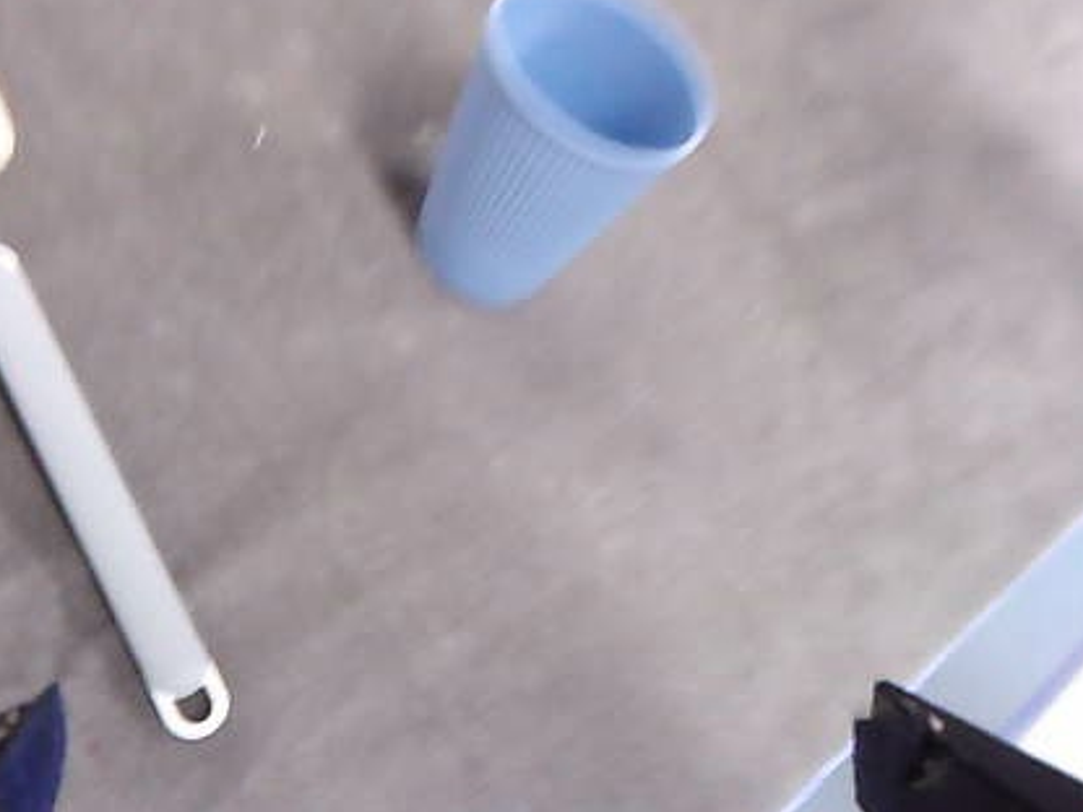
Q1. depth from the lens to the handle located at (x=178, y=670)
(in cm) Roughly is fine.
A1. 35 centimetres.

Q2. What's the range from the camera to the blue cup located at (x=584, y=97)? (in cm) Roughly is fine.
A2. 42 centimetres.

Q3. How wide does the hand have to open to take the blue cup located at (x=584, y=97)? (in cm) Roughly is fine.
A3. 7 centimetres.

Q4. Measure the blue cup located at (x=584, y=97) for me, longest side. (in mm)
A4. 117 millimetres.

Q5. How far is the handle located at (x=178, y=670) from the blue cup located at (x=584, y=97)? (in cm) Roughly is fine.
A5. 24 centimetres.

